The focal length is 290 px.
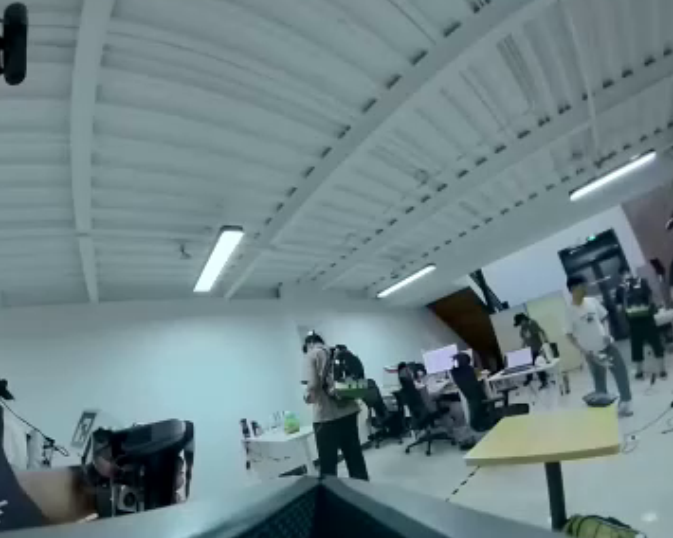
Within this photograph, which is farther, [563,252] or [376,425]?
[563,252]

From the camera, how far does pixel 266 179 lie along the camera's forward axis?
2475mm

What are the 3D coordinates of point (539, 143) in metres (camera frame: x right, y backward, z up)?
(1.926, -2.494, 1.302)

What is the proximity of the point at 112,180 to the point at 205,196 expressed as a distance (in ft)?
2.520

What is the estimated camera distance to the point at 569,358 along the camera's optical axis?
16.681ft

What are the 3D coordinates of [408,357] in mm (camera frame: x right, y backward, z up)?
(1510, -5638, -1765)

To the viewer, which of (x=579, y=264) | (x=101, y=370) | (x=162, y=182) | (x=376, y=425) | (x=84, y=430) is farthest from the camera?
(x=579, y=264)

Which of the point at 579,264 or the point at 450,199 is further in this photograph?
the point at 579,264

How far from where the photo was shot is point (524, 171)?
10.463ft

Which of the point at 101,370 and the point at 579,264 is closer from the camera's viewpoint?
the point at 101,370

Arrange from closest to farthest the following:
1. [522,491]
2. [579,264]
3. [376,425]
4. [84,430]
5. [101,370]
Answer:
[84,430] → [522,491] → [101,370] → [376,425] → [579,264]

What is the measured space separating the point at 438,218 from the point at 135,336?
164.40 inches

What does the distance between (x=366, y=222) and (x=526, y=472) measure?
3.118 metres

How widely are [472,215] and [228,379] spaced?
13.312ft

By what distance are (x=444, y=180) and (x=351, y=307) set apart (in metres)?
2.902

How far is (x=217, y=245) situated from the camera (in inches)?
91.74

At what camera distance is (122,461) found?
0.711ft

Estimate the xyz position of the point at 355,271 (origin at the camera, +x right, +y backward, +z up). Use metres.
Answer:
(0.324, -4.958, -0.041)

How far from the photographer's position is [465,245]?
4.598 m

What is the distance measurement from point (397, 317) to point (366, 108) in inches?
182.16

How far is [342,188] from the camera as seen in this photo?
2885 mm

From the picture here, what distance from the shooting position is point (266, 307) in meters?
4.226

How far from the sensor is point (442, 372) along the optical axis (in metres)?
4.158
